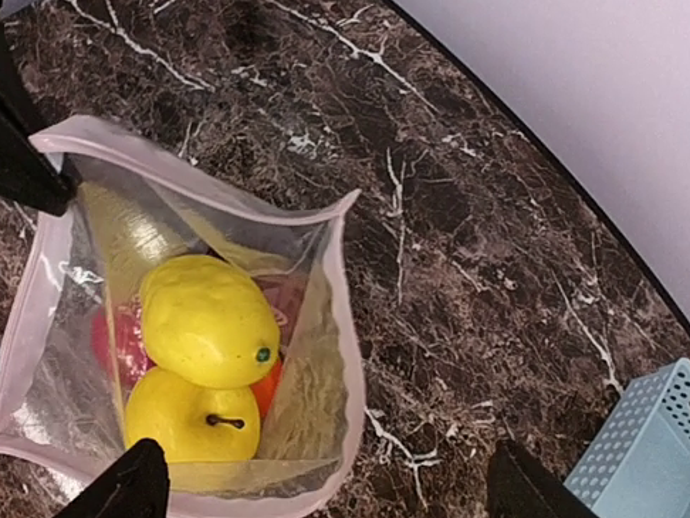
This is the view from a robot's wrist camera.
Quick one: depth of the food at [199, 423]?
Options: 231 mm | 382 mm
231 mm
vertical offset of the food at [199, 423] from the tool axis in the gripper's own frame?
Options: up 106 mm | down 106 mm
down 106 mm
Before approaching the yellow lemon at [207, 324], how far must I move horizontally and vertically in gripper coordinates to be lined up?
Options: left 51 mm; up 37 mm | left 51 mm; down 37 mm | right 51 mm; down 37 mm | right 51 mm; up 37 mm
left 51 mm; down 37 mm
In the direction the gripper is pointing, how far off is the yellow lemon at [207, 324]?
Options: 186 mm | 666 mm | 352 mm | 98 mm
98 mm
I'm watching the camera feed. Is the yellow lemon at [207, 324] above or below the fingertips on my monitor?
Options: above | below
above
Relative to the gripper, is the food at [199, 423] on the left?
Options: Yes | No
Yes
